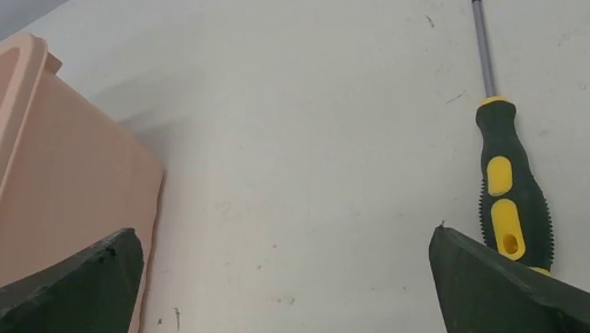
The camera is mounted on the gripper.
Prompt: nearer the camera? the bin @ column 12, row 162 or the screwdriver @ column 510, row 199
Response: screwdriver

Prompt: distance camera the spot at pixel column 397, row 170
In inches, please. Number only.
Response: 11.7

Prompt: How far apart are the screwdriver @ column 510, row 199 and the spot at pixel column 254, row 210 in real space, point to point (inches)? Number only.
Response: 6.8

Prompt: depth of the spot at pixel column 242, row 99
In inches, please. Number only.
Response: 15.9

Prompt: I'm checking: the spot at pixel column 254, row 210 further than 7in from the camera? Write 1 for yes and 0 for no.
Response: 1

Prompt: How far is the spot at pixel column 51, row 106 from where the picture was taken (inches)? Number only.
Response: 11.9

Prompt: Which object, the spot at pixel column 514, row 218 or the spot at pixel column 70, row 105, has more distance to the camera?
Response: spot at pixel column 70, row 105

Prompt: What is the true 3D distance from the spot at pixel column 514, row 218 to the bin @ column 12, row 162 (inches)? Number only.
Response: 10.1

